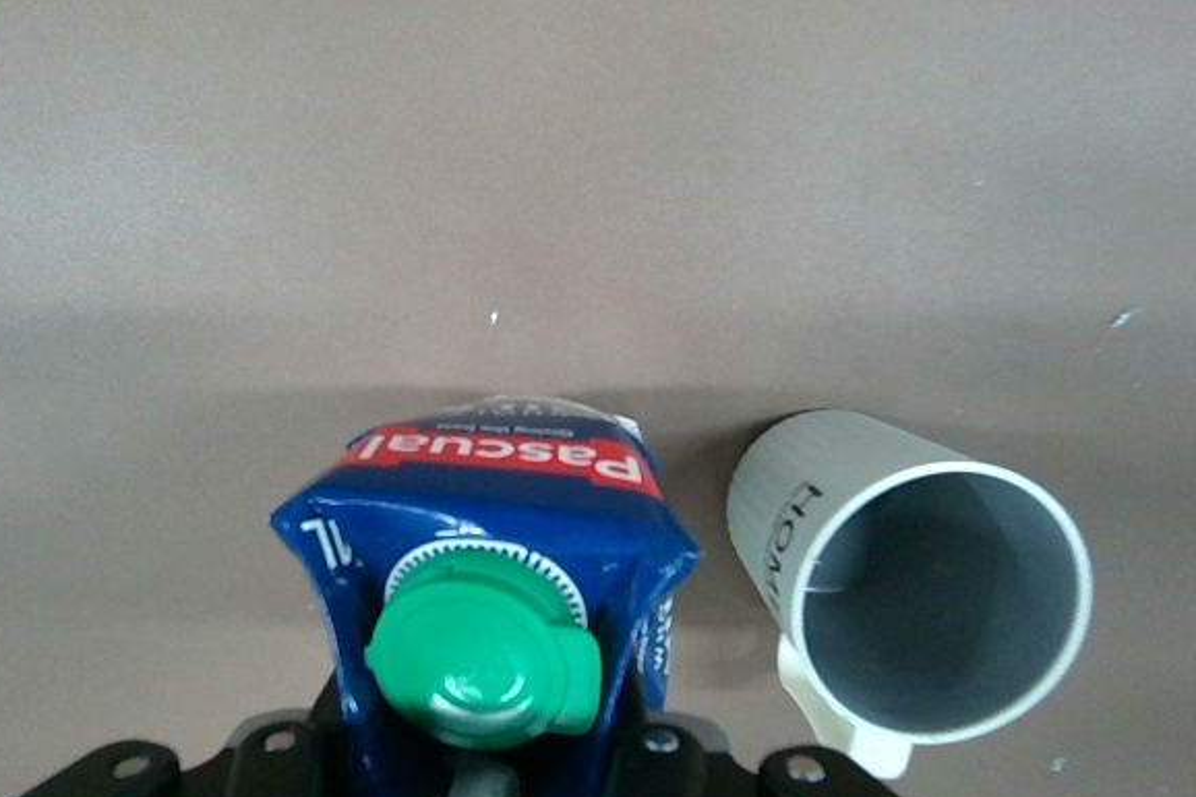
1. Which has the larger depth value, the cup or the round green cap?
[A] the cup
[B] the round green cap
[A] the cup
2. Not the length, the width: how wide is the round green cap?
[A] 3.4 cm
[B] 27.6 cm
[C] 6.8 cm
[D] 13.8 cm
[A] 3.4 cm
